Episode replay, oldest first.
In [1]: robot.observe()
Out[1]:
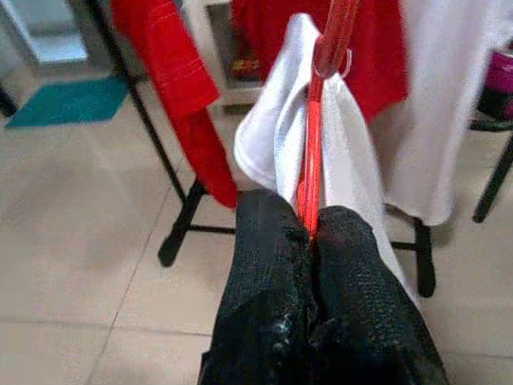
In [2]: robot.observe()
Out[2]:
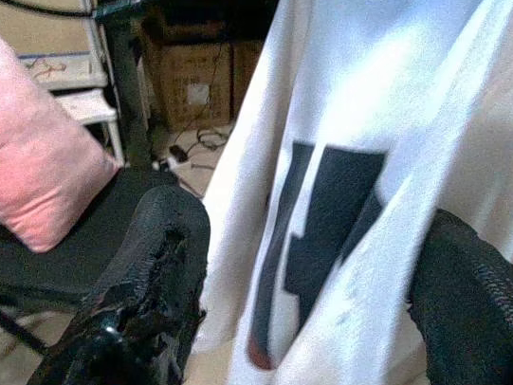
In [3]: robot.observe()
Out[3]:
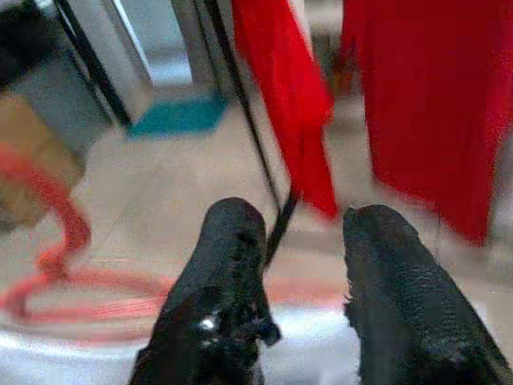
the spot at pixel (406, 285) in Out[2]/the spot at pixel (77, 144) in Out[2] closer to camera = The spot at pixel (406, 285) in Out[2].
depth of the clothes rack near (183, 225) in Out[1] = 104.4 cm.
